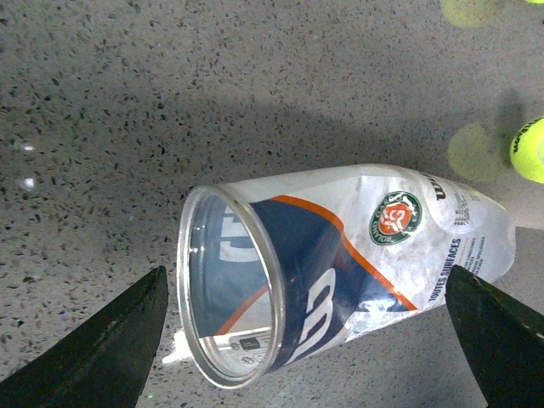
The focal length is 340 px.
Distance from the claw tips to the can is estimated at 1.2 centimeters.
